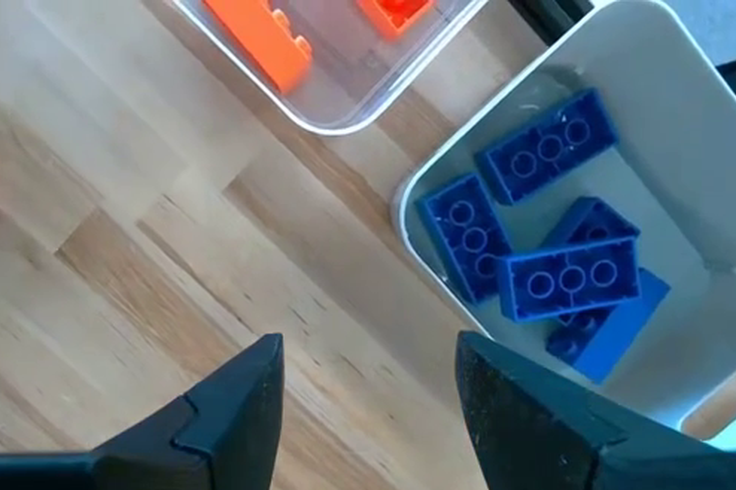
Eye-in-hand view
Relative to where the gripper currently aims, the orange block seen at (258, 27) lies 44 mm left and 83 mm up.
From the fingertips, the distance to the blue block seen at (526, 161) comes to 191 mm.
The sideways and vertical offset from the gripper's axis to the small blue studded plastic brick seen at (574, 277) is 113 mm right and 34 mm down.
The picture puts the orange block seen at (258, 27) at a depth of 225 mm.
